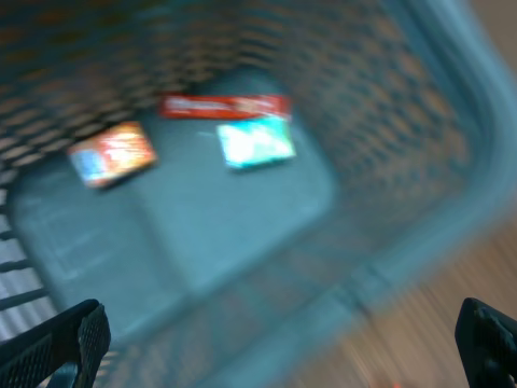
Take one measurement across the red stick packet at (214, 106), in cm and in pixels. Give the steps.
Physical size ≈ 16.0 cm
Opposite edges: (159, 106), (288, 107)
Size in pixels = √((288 − 159)² + (107 − 106)²) = 129 px
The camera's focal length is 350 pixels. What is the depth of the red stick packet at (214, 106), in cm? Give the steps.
Distance = focal length × physical size ÷ size in pixels = 350 × 16.0 ÷ 129 = 43.4 cm
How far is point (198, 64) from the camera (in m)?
0.400
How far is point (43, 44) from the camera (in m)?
0.266
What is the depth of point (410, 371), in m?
0.471
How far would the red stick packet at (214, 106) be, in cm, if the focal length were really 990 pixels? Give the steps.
Distance = focal length × physical size ÷ size in pixels = 990 × 16.0 ÷ 129 = 122.8 cm
